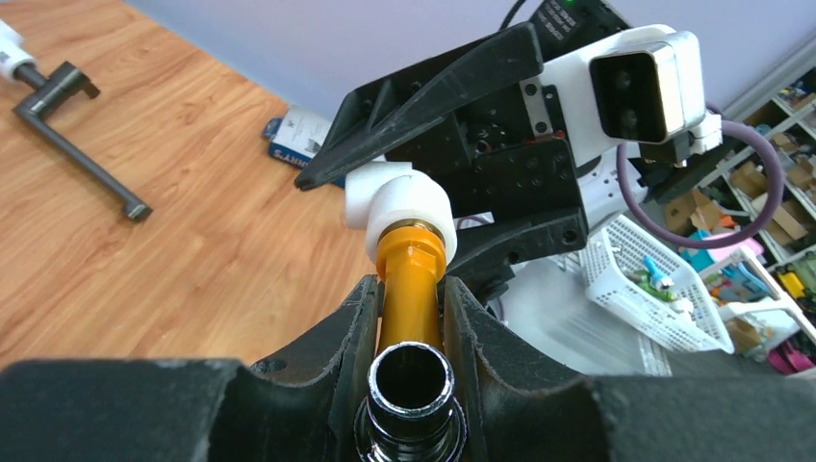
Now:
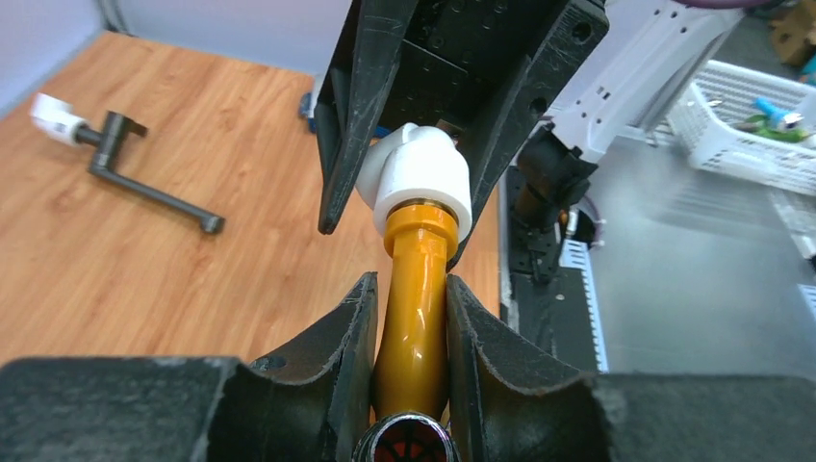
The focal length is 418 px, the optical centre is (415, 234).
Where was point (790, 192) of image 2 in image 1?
[653, 342]
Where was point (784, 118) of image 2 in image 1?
[662, 280]
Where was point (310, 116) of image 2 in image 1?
[273, 140]
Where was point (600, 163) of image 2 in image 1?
[518, 273]
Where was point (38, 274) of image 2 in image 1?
out of view
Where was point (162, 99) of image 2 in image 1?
[126, 69]
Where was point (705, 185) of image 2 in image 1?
[593, 316]
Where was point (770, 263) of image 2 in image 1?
hidden
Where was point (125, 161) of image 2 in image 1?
[61, 115]
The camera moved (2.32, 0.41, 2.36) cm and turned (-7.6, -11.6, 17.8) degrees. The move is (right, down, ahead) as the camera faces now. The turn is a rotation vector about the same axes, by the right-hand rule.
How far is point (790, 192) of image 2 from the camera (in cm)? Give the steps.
Same point in image 1: (653, 342)
Lens distortion: small
Without the rotation = (653, 342) rotated by (7.6, 11.6, -17.8) degrees = (793, 195)
Parallax in x = 793 - 790 = 3 px, too small to triangulate
Estimated depth ~ 76.1 cm
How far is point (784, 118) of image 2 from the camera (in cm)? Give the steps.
Same point in image 1: (662, 280)
Lens distortion: small
Without the rotation = (662, 280) rotated by (7.6, 11.6, -17.8) degrees = (789, 123)
Parallax in x = 789 - 784 = 5 px, too small to triangulate
Estimated depth ~ 80.9 cm
